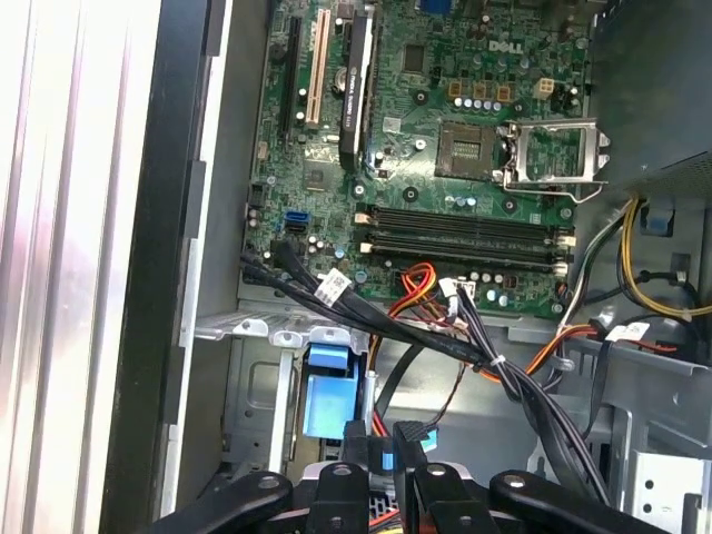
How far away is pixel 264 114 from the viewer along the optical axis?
33.5cm

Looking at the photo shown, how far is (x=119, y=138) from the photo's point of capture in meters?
0.353

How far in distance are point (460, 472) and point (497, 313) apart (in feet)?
0.762

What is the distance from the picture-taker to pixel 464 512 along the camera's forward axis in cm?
9.1

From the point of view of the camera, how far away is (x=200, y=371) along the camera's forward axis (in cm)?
26.8

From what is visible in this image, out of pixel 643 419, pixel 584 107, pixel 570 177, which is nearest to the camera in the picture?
pixel 643 419

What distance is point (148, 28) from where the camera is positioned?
1.165 ft

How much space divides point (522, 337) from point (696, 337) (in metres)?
0.126

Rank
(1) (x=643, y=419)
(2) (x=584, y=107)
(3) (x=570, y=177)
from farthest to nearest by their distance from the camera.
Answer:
(2) (x=584, y=107) > (3) (x=570, y=177) > (1) (x=643, y=419)

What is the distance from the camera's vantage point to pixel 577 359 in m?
0.299

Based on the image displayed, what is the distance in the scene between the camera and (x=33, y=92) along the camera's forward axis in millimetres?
354

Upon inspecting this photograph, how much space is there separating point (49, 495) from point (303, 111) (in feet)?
1.184

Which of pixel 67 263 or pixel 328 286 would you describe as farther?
pixel 67 263

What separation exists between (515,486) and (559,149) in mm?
295

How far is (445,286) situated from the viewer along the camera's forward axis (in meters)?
0.271

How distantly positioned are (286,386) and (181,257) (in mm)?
70

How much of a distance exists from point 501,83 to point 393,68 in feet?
0.273

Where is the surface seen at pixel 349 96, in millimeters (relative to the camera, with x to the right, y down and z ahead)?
(-2, -106, 265)

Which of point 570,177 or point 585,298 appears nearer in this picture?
point 570,177

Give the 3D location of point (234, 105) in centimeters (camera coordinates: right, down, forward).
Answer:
(-7.4, -10.3, 27.2)

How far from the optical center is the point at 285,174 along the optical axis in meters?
0.332

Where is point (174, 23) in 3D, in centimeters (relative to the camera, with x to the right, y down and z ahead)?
(-7.2, -10.0, 17.6)

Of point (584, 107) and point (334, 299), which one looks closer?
point (334, 299)
